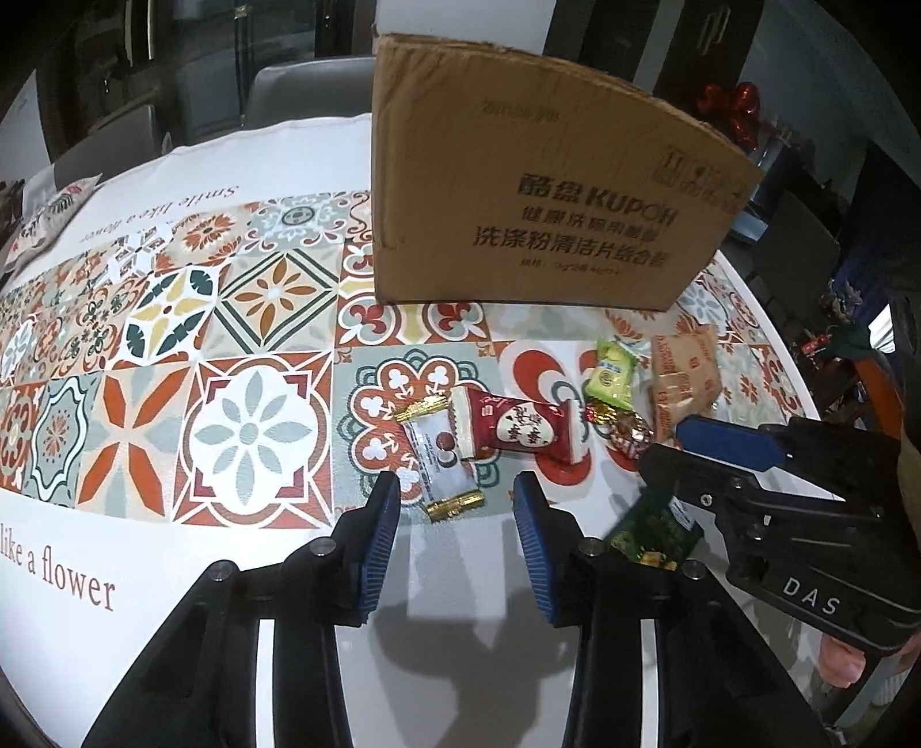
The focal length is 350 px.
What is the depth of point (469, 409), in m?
0.169
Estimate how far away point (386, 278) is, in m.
0.190
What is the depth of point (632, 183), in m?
0.144
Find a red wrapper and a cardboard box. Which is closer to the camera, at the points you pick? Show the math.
Red wrapper: pixel (484, 419), depth ≈ 16.2 cm
Cardboard box: pixel (525, 178), depth ≈ 14.2 cm
Depths: 14.2 < 16.2
Closer: cardboard box
